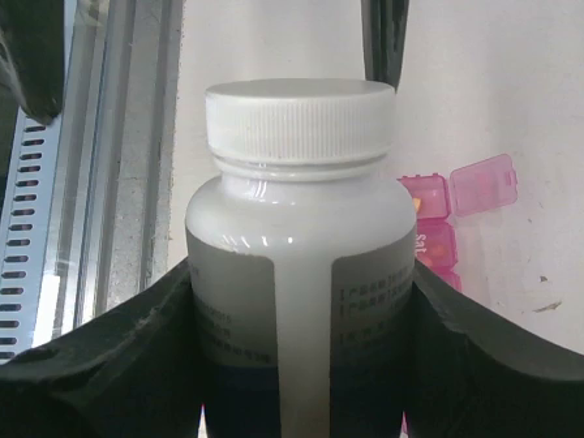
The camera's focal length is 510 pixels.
how far apart the white-capped bottle at column 303, row 316 and the organiser at column 430, row 219
Answer: roughly 20.9 cm
Which has the larger distance to the camera, the organiser at column 430, row 219 or the point at column 176, row 4?
Answer: The point at column 176, row 4 is more distant.
Need to know if the point at column 520, row 296 is further from the camera than the white-capped bottle at column 303, row 316. Answer yes or no.
Answer: yes
Can you tell me which is farther away, the point at column 204, row 327 or the point at column 170, row 224?
Answer: The point at column 170, row 224 is further away.
So how far away from us is the point at column 347, row 211 in this picture?
Answer: 9.4 cm from the camera.
